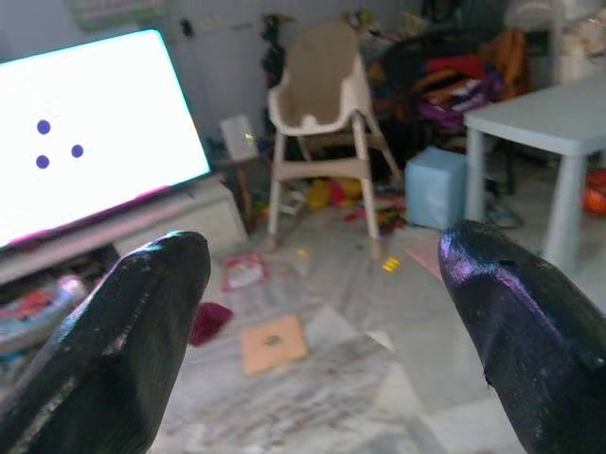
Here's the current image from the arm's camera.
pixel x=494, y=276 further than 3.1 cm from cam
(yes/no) yes
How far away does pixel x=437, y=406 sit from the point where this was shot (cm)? 95.2 cm
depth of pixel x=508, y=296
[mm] 71 mm
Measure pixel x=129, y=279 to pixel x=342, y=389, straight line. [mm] 1082 mm
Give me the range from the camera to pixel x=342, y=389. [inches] 41.4 in
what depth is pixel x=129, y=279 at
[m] 0.070 m
